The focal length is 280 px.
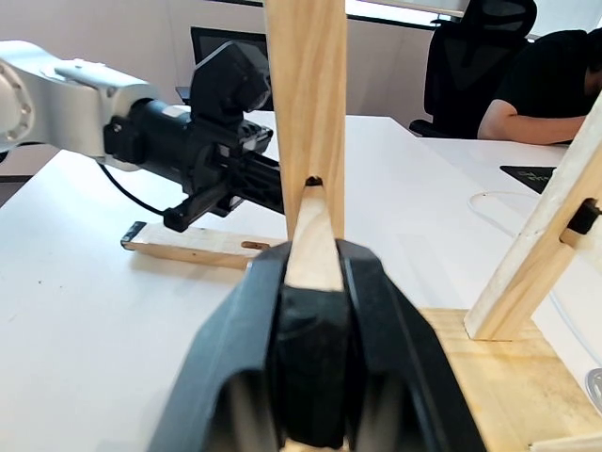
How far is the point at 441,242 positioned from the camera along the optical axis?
1.187 ft

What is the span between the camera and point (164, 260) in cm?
28.7

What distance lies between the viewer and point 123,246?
28.0 centimetres

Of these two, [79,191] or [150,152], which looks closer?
[150,152]

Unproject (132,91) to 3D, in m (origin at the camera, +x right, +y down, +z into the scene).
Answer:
(-0.112, -0.095, 0.184)

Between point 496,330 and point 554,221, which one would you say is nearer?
point 554,221

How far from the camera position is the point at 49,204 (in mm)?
333

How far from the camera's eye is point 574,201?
0.157m

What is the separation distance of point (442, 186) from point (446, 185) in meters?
0.011

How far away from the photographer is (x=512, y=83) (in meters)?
0.828

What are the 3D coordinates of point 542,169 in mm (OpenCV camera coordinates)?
(513, -151, 617)

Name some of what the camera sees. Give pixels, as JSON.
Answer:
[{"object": "crossbar", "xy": [312, 236]}]

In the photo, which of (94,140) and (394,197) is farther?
(394,197)

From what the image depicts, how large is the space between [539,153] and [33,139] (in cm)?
97.3

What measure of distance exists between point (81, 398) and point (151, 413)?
48mm

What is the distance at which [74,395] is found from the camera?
0.185 m

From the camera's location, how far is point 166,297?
25.3 cm

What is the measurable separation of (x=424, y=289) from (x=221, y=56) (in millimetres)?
265
